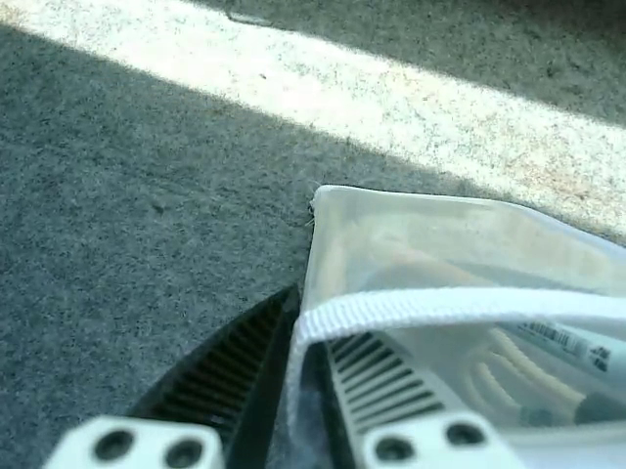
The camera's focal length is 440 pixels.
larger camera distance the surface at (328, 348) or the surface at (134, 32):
surface at (134, 32)
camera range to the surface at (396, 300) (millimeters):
110
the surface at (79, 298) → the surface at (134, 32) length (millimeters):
178
